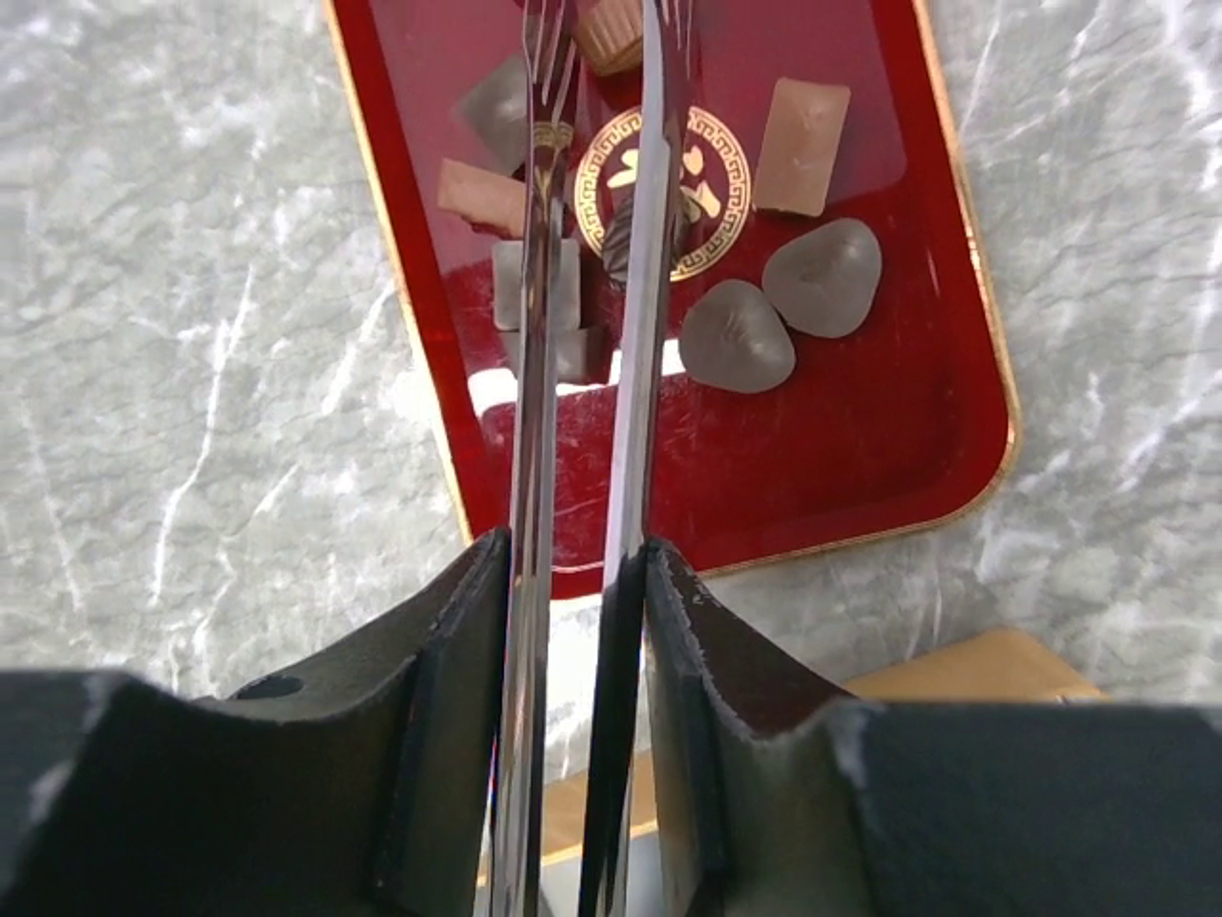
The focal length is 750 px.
Give me the width of the chocolate, please.
Answer:
About 3.0 cm
How far is the red tray seen at (x=898, y=449) away from the chocolate seen at (x=736, y=341)?
Answer:
About 6.3 cm
How far does the chocolate lie from the point of view of this shot?
Answer:
About 21.5 cm
